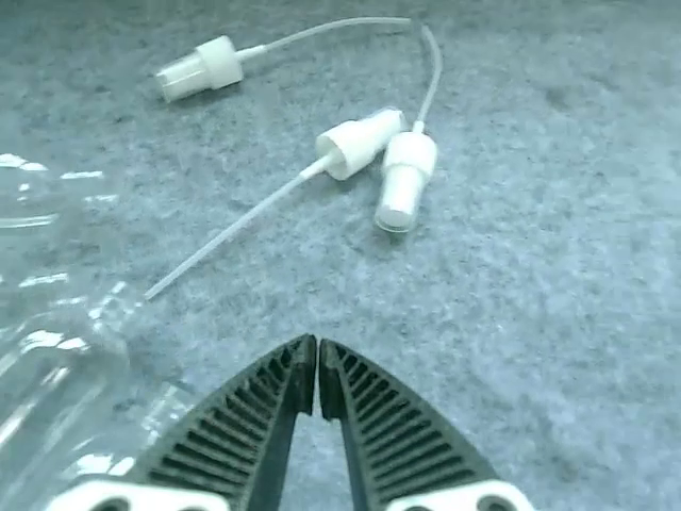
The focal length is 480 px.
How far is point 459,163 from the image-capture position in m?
0.232

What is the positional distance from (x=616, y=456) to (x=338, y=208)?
0.466 ft

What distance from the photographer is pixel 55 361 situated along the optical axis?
178 mm

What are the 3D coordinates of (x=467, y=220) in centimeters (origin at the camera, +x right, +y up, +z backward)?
(5.1, 1.6, -21.5)

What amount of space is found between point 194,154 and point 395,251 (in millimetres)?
109

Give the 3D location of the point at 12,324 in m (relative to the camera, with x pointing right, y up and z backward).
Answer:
(-0.131, -0.026, -0.185)

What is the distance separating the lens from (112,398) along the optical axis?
6.75 inches

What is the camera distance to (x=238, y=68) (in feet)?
0.808

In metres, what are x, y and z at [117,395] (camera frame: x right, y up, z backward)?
(-0.084, -0.050, -0.172)

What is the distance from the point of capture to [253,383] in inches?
3.95

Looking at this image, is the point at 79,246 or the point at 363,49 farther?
the point at 363,49

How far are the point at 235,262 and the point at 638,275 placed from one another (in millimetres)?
169

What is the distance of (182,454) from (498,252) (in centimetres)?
15.9

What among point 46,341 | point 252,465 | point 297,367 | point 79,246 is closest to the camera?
point 252,465

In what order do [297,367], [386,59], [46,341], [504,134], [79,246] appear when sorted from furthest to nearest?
[386,59]
[504,134]
[79,246]
[46,341]
[297,367]

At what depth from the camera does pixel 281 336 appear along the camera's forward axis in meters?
0.184

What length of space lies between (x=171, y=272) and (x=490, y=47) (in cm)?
21.6

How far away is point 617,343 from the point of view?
185 mm

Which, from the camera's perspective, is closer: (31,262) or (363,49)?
(31,262)

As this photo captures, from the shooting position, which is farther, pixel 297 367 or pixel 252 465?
pixel 297 367

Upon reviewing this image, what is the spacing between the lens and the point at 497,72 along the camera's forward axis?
26.8 cm

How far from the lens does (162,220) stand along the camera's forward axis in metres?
0.211

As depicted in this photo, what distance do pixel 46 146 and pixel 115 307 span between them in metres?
0.101
